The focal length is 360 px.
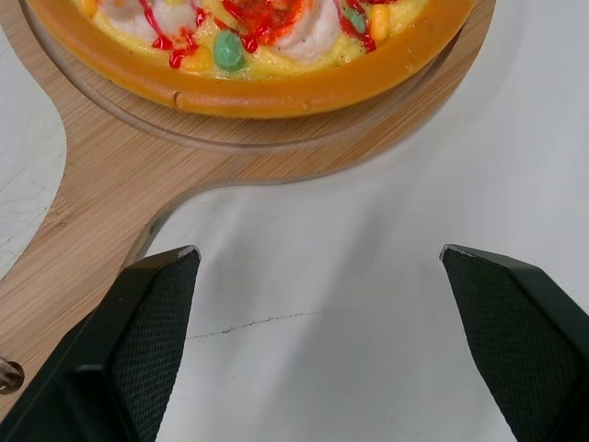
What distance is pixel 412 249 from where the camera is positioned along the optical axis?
5.31 inches

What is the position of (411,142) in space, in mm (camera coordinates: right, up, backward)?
(46, 32, -142)

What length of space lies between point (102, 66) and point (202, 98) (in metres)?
0.033

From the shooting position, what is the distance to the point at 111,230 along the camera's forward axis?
123 millimetres

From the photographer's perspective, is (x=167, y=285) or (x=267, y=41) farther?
(x=267, y=41)

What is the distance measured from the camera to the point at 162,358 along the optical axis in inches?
2.91

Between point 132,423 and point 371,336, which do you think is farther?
point 371,336

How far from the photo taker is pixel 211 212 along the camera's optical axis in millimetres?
130

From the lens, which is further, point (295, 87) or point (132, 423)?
point (295, 87)

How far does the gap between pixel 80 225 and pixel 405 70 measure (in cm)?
12.2

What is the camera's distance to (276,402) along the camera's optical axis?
4.82 inches

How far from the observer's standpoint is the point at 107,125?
127 millimetres

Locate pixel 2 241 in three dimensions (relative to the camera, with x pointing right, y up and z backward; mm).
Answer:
(-101, -7, -121)

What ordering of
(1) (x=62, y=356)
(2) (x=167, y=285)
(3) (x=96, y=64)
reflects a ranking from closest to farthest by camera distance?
(1) (x=62, y=356) < (2) (x=167, y=285) < (3) (x=96, y=64)

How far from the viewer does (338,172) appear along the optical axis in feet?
0.450

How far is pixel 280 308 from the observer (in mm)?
127

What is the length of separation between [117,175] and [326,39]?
0.085m

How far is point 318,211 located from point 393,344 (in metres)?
0.055

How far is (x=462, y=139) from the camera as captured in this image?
5.68 inches

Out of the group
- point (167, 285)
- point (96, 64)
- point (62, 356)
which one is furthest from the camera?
point (96, 64)

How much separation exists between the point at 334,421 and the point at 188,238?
0.266 ft

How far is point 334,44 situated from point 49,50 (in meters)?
0.104

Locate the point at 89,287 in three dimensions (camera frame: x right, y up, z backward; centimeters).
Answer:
(-6.8, -2.2, -11.8)
